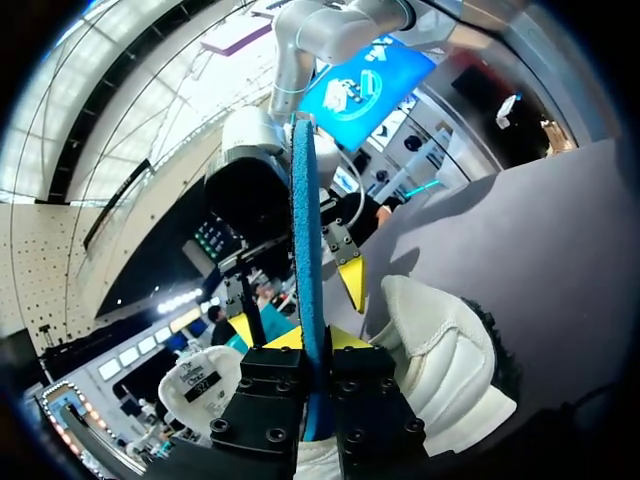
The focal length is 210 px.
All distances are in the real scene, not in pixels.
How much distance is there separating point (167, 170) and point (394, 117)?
5937 millimetres

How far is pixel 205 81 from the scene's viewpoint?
3.628 metres

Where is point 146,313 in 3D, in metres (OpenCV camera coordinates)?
(-5.029, 2.009, 4.447)

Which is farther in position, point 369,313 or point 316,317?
point 369,313

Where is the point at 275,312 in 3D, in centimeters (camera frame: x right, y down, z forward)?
(-14.5, 23.1, 68.8)

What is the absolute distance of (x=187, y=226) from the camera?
212.95 inches

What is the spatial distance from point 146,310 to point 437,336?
7.005m

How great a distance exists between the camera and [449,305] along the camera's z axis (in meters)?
0.088

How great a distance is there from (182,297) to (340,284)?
622.5cm

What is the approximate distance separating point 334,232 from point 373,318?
0.229 metres

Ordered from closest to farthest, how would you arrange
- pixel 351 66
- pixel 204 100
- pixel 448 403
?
pixel 448 403 → pixel 351 66 → pixel 204 100

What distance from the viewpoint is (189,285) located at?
17.708 ft

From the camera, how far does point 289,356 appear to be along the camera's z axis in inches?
2.97

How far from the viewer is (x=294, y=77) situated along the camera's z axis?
0.392 m

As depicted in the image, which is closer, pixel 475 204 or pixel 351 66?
pixel 475 204

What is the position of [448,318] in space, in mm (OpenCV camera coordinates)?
(61, 34, 81)

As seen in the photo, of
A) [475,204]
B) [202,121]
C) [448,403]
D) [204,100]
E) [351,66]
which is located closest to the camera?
[448,403]

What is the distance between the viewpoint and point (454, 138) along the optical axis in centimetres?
161.3

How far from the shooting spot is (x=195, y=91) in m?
3.740

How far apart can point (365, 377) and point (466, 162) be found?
1.973 metres

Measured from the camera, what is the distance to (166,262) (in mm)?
5136

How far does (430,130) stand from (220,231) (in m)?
5.921

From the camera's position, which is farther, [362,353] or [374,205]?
[374,205]
